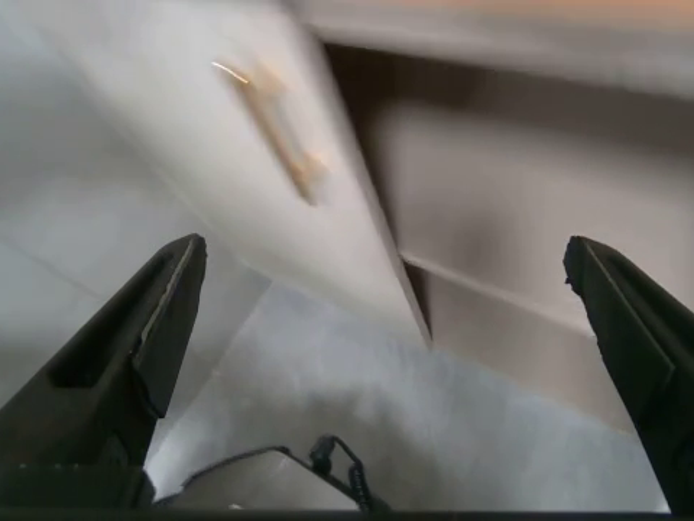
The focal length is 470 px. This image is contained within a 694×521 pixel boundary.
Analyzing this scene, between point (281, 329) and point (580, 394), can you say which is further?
point (281, 329)

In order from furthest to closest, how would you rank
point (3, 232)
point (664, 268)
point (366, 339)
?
point (366, 339) → point (3, 232) → point (664, 268)

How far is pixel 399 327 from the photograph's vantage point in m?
0.74

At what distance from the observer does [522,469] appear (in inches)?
28.91

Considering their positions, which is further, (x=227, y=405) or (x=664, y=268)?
(x=227, y=405)

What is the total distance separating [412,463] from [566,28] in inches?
29.37

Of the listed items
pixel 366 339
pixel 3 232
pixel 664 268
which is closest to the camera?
pixel 664 268

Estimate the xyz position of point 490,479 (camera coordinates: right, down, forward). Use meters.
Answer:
(0.226, 0.345, 0.741)

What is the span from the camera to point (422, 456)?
791 mm

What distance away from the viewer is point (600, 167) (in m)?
0.50

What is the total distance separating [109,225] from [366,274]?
413 millimetres

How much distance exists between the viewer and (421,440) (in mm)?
805

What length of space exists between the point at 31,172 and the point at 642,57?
0.68m

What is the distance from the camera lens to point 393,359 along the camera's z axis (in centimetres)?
88.7

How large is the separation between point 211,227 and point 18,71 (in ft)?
1.26

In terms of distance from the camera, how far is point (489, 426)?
781 mm

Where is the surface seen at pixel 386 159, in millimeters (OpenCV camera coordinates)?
(49, -124, 586)

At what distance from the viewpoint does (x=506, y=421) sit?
77.6 centimetres

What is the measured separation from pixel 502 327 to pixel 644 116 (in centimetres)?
33.5

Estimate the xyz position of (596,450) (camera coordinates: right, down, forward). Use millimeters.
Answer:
(379, 290, 713)

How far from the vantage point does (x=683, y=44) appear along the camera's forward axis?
16.5cm

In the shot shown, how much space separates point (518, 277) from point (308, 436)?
1.840 ft

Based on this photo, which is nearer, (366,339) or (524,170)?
(524,170)
